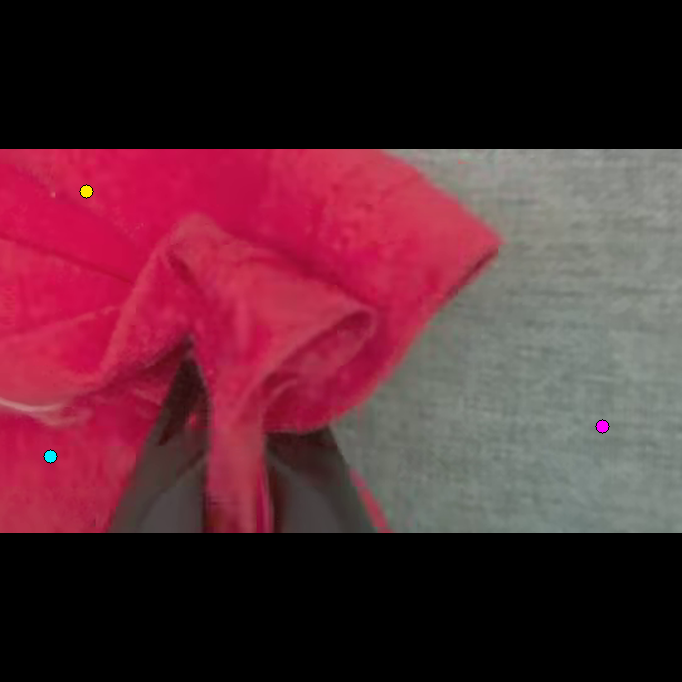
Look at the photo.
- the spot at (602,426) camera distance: 94 millimetres
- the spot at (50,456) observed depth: 107 millimetres
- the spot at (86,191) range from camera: 94 millimetres
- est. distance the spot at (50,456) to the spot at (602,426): 89 millimetres
